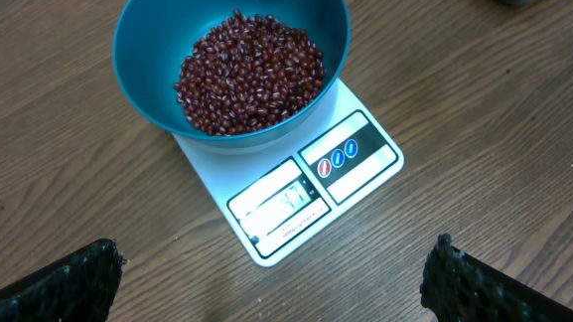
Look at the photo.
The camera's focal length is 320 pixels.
measured depth of the white scale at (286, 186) ... 267 mm
the white scale lateral offset from jaws ... right by 8 mm
